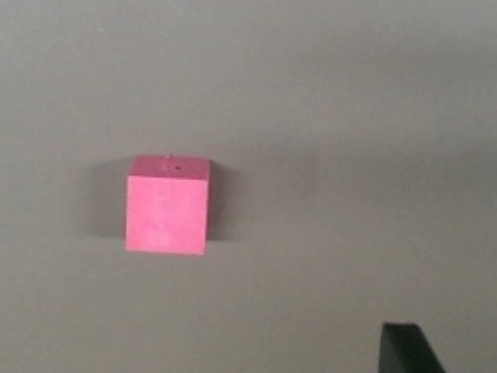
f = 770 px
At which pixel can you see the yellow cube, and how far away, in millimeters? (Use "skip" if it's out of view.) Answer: skip
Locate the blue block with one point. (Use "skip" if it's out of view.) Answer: skip
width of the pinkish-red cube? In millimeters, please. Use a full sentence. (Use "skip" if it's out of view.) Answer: The real width of the pinkish-red cube is roughly 62 millimeters.
